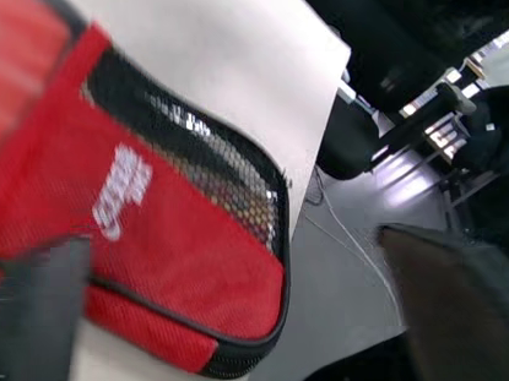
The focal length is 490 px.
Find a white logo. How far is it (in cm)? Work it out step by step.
Position in the image: (129, 177)
Edge pixels: (103, 187), (140, 201)
Span in pixels = √((140 − 103)² + (201 − 187)²) = 40 px
True span ≈ 1.5 cm
Depth = focal length × true span ÷ span in pixels = 490 × 1.5 ÷ 40 = 18.4 cm
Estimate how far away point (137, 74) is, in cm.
23.4
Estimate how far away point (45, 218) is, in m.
0.150
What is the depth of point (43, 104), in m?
0.180
